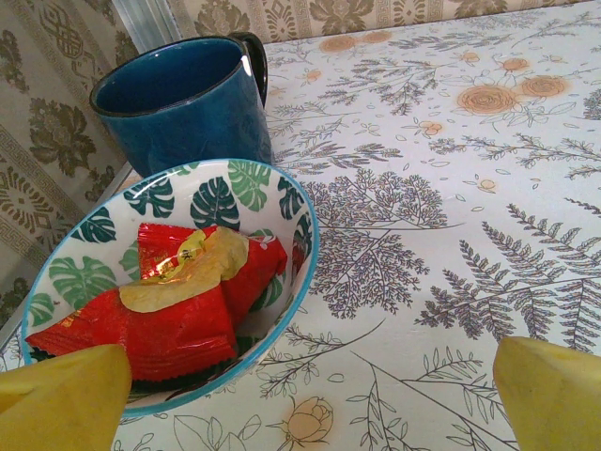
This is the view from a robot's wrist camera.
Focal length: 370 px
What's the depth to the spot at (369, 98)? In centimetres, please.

Close to 30cm.

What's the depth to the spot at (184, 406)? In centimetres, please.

Close to 16cm.

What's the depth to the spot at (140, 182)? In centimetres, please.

Close to 19cm.

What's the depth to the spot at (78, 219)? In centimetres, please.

Close to 34cm.

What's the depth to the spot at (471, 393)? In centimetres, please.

Close to 14cm.

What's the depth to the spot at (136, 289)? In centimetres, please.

Close to 15cm.

